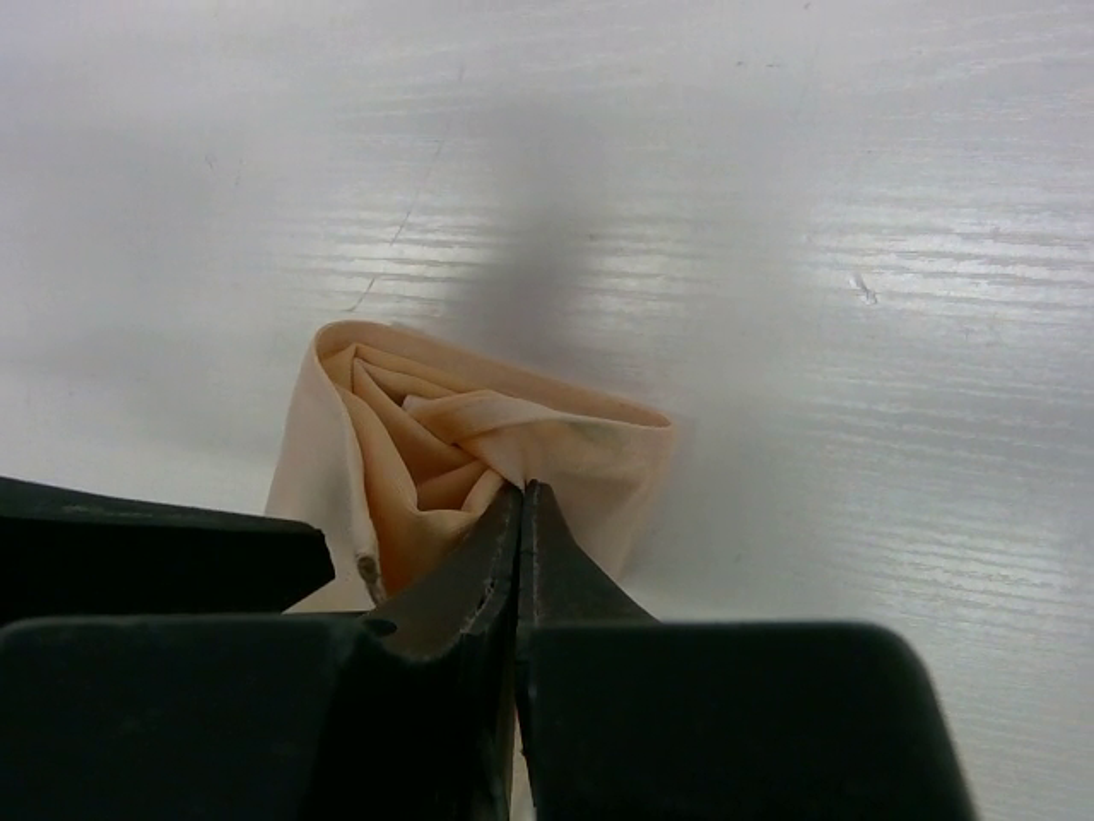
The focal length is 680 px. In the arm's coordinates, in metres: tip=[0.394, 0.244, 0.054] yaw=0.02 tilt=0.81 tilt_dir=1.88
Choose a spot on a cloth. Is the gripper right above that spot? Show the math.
Cloth: at (407, 428)
Spot straight below the gripper: (557, 481)
Gap right in the image ≈ -0.027 m
Gap up in the image ≈ 0.017 m
Image right, in the arm's axes = (cos(yaw), sin(yaw)) = (cos(0.02), sin(0.02)) = (1.000, 0.020)
Image up, in the arm's axes = (-sin(yaw), cos(yaw)) = (-0.020, 1.000)
Move = gap right × image right + gap up × image up = -0.027 × (1.000, 0.020) + 0.017 × (-0.020, 1.000) = (-0.027, 0.016) m
Goal = tip + move = (0.394, 0.244) + (-0.027, 0.016) = (0.367, 0.260) m
Distance to move = √((-0.027)² + 0.016²) = 0.031 m
Lined up (within 0.02 m)? 0.031 ≥ 0.02, so no
